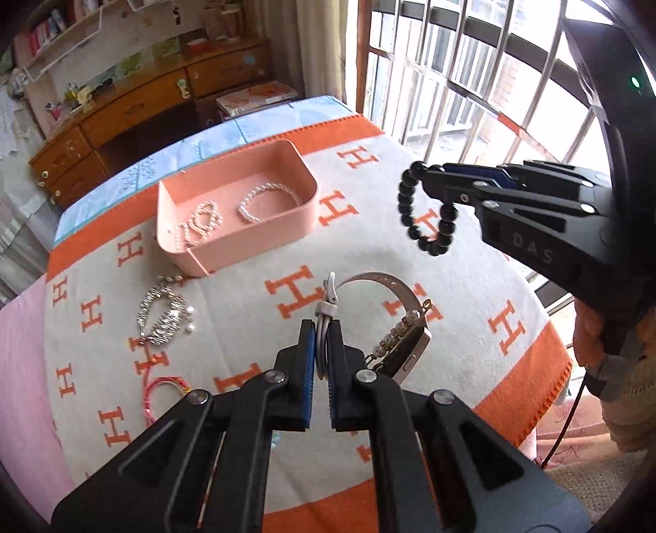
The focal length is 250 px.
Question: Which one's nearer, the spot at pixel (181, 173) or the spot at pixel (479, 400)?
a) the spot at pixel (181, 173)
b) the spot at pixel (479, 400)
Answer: b) the spot at pixel (479, 400)

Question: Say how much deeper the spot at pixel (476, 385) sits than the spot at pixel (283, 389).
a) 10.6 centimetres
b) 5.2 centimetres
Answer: a) 10.6 centimetres

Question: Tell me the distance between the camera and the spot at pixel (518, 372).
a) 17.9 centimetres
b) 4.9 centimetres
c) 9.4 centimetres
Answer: a) 17.9 centimetres

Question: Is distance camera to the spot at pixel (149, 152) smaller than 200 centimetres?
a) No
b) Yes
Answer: b) Yes

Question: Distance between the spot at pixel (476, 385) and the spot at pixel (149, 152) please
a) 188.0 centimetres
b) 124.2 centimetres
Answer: b) 124.2 centimetres

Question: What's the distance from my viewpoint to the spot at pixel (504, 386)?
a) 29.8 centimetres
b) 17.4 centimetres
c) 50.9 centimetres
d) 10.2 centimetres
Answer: b) 17.4 centimetres

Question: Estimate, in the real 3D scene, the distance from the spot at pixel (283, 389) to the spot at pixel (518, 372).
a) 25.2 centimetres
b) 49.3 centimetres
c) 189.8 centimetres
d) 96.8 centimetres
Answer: a) 25.2 centimetres

